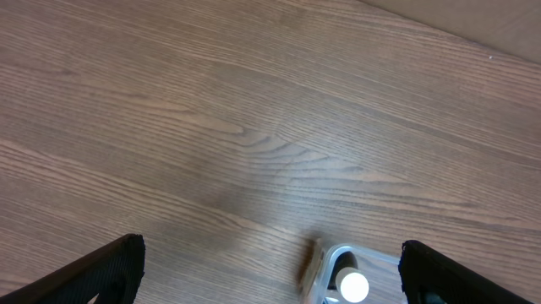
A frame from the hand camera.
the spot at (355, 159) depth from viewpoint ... 412 mm.
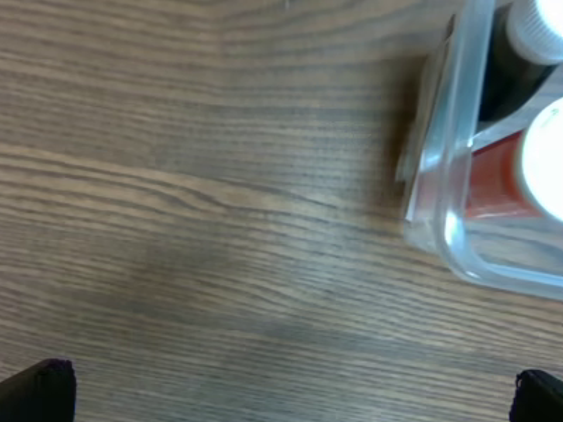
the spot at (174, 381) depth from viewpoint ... 246 mm.
